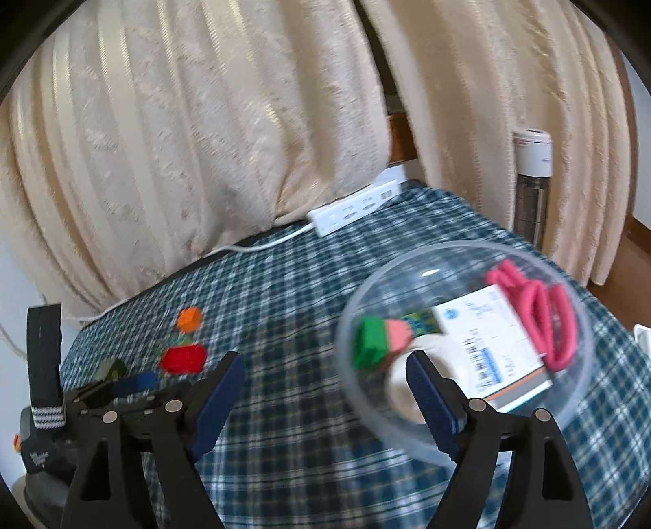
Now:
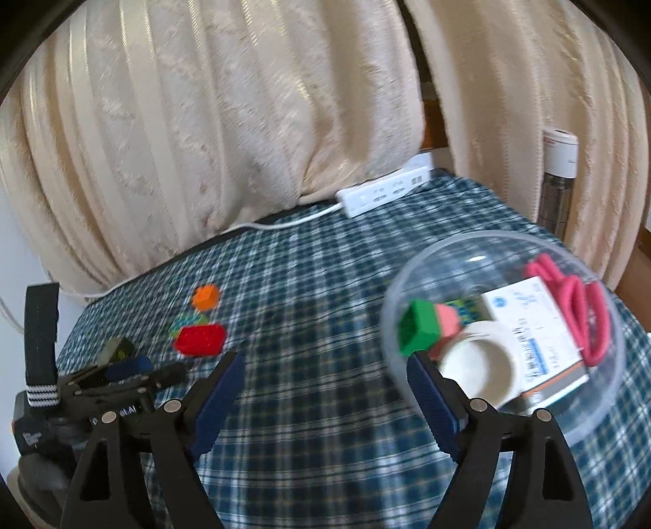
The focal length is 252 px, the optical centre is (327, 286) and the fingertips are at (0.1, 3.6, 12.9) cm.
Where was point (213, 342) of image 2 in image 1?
[195, 361]
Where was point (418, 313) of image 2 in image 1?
[366, 330]
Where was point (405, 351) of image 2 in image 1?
[355, 366]
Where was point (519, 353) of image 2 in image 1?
[469, 363]
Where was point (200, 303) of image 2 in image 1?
[184, 325]
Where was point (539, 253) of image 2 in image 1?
[503, 260]
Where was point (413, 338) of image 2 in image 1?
[360, 354]
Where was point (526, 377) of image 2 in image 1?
[477, 387]
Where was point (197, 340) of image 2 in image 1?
[181, 360]
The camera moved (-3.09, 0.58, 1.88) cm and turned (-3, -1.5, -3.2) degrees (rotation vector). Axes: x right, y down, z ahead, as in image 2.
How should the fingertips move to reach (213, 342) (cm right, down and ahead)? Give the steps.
Same point in image 1: (195, 361)
Lens distortion: too large to triangulate
Depth by eye ≈ 24.9 cm
Right of the camera ≈ -12.3 cm
Down from the camera ≈ 6.1 cm
Offset = (right, down, depth) − fingertips = (-12.3, 6.1, 24.9) − (0.1, 3.6, 12.9) = (-12.4, 2.5, 12.0) cm
Between the fingers? no
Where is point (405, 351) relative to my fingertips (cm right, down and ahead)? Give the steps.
Same point in image 1: (355, 366)
Lens distortion: small
With the camera's turn undone = (355, 366) rotated by (3, 1.5, 3.2) degrees = (357, 354)
Disparity in x = 357 − 405 = -48 px
Pixels from centre = 357 − 327 = 30 px
Depth = (focal length × move right − pixels from centre × move ahead) / disparity = (252 × (-3.09) − 30 × 1.88) / (-48) = (-778.68 − 56.4) / (-48) = -835.08 / (-48) = 17.4 cm
Right of the camera ≈ 5.8 cm
Down from the camera ≈ 4.8 cm
Offset = (right, down, depth) − fingertips = (5.8, 4.8, 17.4) − (0.1, 3.6, 12.9) = (5.7, 1.2, 4.5) cm
Between the fingers? no
